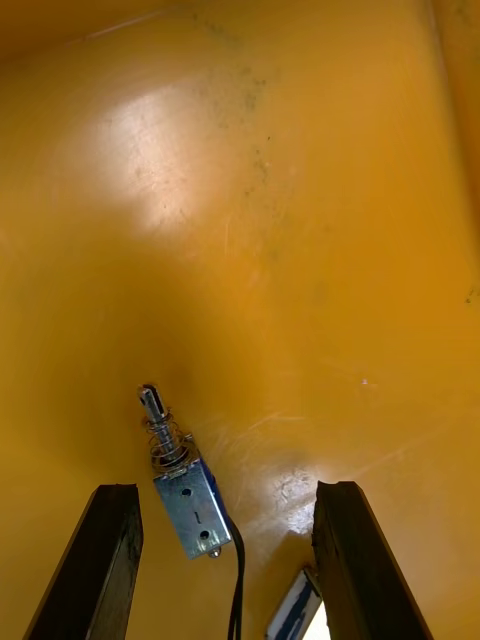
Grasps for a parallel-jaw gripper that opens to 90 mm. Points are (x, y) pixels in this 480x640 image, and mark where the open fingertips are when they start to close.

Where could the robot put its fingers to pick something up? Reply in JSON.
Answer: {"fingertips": [[117, 486], [233, 431]]}

